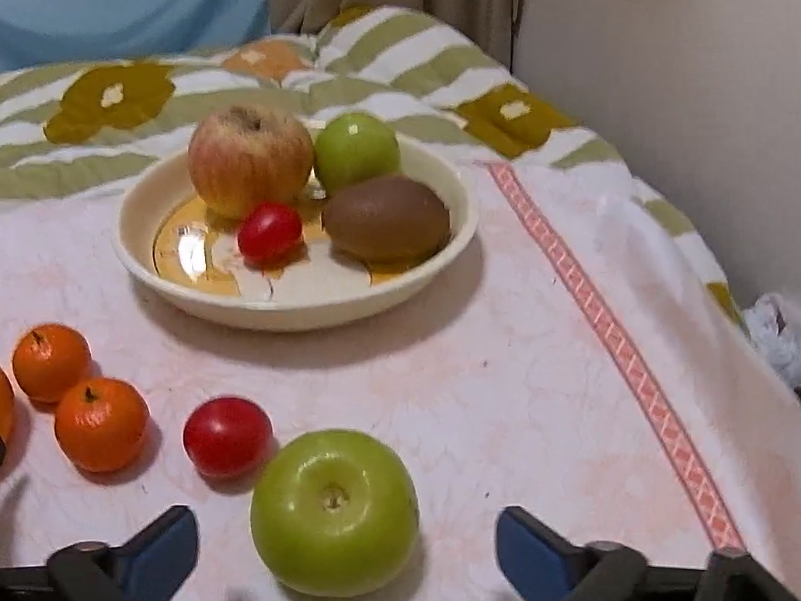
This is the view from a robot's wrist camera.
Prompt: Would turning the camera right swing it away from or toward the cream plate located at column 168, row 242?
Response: away from

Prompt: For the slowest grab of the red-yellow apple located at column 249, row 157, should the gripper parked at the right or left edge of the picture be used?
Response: right

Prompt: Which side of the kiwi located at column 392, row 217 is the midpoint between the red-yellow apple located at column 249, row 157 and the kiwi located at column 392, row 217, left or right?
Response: left

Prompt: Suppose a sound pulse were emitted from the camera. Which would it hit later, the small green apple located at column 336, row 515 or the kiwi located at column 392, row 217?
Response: the kiwi

